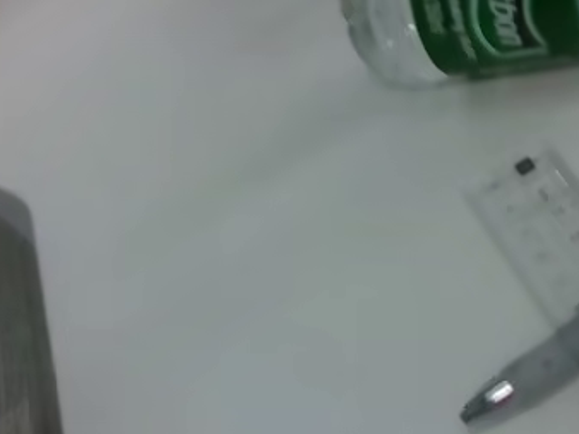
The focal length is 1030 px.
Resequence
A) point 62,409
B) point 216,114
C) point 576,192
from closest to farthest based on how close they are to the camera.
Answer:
point 576,192 → point 62,409 → point 216,114

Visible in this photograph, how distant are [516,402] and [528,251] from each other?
0.051m

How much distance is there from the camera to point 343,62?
0.414 metres

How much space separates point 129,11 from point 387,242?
0.238 metres

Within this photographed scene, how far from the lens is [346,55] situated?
416 mm

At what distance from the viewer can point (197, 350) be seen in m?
0.351

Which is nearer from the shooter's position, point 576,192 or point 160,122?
point 576,192

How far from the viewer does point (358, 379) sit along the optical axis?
31.1 cm

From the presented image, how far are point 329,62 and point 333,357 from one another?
0.143m

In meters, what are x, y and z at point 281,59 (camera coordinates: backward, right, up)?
(-0.435, -0.003, 0.065)

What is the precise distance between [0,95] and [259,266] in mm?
224

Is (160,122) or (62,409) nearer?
(62,409)

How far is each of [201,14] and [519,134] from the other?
0.197 meters

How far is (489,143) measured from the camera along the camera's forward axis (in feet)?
1.139

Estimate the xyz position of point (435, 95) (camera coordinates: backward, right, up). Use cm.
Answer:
(-37.6, 5.3, 4.4)

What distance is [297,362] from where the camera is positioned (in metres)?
0.327

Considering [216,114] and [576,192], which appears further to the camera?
[216,114]

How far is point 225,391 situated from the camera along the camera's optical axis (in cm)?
33.4

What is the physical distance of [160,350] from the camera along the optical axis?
0.359 m

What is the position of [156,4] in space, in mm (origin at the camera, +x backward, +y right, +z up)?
(-512, -64, 102)

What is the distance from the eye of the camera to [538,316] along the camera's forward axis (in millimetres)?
295

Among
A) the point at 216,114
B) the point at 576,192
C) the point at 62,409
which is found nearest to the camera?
the point at 576,192

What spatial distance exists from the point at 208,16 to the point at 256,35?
3.8 cm
